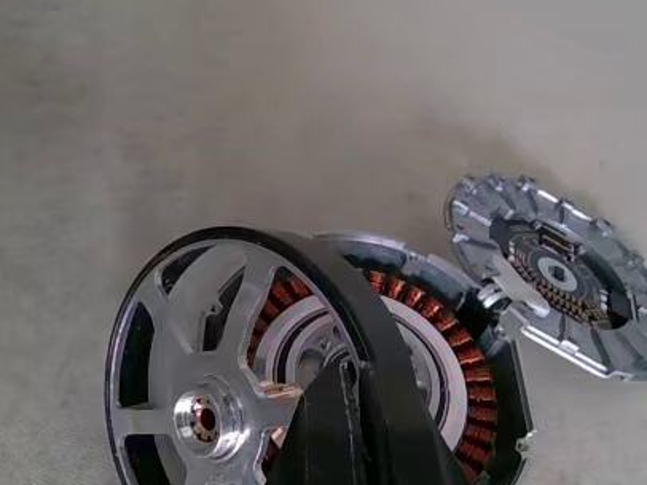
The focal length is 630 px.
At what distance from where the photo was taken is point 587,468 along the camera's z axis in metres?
0.193

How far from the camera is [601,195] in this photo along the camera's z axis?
0.896 ft

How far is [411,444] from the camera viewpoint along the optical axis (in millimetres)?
74

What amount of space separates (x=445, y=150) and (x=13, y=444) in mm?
195

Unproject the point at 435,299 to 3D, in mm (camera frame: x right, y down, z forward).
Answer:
(35, 18, 196)

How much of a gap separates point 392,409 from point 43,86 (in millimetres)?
215

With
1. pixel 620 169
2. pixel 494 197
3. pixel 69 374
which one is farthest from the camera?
pixel 620 169

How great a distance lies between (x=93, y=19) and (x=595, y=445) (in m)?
0.256

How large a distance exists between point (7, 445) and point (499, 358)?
5.51 inches

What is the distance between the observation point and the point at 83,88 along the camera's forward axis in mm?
245

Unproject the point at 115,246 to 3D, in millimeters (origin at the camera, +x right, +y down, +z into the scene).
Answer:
(-69, 1, 205)

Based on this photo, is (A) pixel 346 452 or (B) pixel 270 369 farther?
(B) pixel 270 369

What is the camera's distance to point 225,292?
13.0 cm

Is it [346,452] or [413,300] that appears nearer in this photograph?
[346,452]

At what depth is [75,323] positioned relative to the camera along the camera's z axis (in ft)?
0.610

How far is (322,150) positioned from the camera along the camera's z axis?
25.2cm

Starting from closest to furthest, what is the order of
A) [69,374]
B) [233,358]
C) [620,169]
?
[233,358], [69,374], [620,169]

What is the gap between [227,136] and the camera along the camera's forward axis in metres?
0.245

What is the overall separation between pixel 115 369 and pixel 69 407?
1.89 inches

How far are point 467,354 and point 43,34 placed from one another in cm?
21.2

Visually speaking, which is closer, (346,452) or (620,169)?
(346,452)

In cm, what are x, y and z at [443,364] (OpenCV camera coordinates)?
(3.4, 3.4, 17.7)

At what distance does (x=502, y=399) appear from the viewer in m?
0.177
